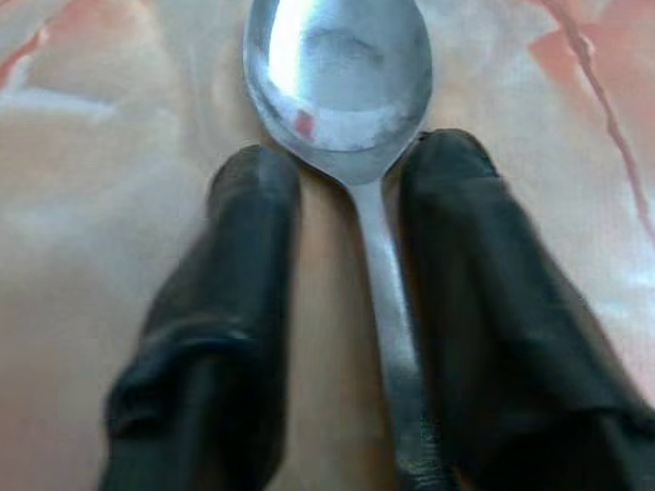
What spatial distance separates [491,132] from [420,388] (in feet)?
0.22

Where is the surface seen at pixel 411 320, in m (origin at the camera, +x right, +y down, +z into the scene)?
(0.013, 0.012, 0.081)

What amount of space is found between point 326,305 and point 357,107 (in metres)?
0.04

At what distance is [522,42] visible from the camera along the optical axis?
0.413 feet

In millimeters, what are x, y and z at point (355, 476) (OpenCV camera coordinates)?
(4, 35, 77)

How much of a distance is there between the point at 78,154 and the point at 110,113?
12 mm

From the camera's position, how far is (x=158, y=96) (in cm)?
11.5

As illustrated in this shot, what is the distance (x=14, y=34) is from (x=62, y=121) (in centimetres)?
3.1

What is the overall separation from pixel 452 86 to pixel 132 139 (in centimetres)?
7.4

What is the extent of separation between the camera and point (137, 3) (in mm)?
128

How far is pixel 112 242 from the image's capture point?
91 mm

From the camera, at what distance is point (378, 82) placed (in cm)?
11.3

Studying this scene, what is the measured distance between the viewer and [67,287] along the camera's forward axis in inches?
3.55

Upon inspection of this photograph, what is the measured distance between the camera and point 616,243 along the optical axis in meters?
0.10

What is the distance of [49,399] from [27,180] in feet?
0.15

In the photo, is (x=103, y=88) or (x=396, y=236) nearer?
(x=396, y=236)

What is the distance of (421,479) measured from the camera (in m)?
0.07

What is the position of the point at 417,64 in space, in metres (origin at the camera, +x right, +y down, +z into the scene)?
(0.021, -0.042, 0.117)

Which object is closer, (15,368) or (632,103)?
(15,368)

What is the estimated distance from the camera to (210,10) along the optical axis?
0.404 ft
